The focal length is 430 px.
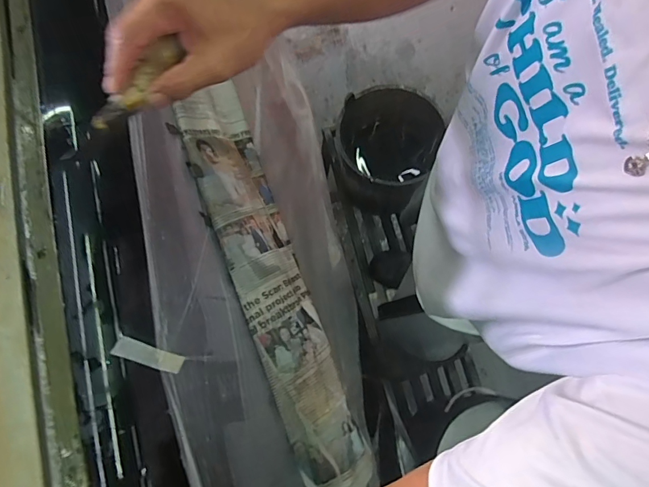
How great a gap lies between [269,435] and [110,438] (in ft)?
0.653

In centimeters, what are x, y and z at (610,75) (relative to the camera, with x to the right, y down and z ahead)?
(13.7, -8.0, 20.3)

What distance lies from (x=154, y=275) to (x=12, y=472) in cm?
20.1

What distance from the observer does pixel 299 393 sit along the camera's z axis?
524 millimetres

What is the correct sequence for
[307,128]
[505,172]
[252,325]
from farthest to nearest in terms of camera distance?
[307,128], [252,325], [505,172]

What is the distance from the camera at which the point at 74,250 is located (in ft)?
1.372

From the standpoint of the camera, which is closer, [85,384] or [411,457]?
[85,384]

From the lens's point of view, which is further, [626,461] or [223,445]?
[223,445]

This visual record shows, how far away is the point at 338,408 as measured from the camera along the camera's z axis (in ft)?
1.737

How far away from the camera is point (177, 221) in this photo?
505 mm

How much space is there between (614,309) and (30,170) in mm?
527

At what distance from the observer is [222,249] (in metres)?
0.553

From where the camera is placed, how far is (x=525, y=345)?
1.117 feet

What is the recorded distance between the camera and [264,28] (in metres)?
0.350

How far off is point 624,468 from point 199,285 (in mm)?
417

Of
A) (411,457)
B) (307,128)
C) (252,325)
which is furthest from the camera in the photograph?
(307,128)

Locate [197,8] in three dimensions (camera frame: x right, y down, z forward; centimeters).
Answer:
(-9.4, -17.3, 31.7)

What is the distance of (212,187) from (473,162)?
1.089 feet

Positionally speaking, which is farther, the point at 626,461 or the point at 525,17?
the point at 525,17

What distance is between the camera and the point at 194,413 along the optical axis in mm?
424

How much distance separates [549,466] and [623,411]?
0.044 meters

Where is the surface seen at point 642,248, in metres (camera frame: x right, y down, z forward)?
(0.153, 0.003, 0.205)

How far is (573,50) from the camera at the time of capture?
229 millimetres
